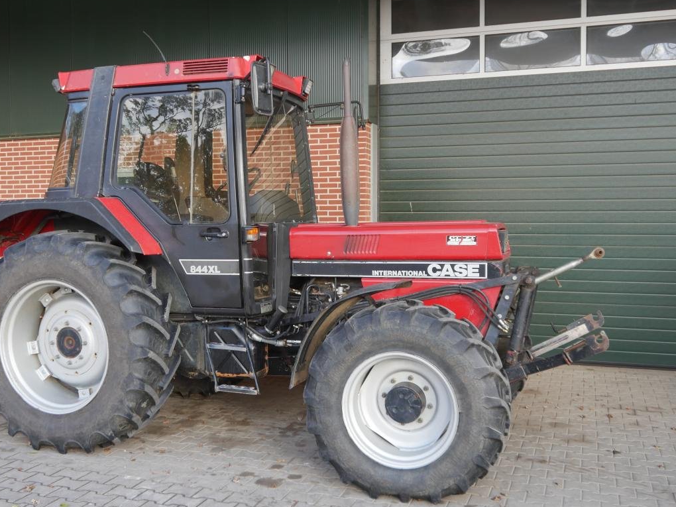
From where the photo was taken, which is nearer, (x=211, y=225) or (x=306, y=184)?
(x=211, y=225)

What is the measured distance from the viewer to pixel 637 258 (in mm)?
7596

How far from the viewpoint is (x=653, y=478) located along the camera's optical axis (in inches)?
176

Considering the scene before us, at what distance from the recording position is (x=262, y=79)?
436cm

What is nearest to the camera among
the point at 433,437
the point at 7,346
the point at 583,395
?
the point at 433,437

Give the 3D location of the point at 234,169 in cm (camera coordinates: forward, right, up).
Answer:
(458, -67, 54)

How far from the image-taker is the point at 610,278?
7.67 meters

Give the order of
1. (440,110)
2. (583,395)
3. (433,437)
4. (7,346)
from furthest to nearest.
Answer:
(440,110), (583,395), (7,346), (433,437)

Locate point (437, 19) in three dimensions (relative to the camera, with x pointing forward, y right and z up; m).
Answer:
(8.15, 1.13, 2.66)

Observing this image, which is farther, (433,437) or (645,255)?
(645,255)

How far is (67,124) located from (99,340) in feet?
5.11

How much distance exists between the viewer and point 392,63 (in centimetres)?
835

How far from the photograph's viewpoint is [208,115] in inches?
183

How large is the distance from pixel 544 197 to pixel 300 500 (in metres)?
5.01

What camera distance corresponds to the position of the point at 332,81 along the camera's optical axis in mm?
7978

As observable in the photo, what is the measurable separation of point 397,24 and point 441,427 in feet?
18.3

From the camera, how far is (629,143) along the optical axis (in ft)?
25.0

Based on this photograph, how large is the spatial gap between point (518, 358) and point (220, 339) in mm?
1974

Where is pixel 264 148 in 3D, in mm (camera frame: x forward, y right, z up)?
(4884, -503, 723)

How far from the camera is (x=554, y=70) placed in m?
7.76

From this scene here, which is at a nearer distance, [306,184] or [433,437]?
[433,437]

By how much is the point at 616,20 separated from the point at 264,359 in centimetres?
535

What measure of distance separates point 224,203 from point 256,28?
4315 millimetres
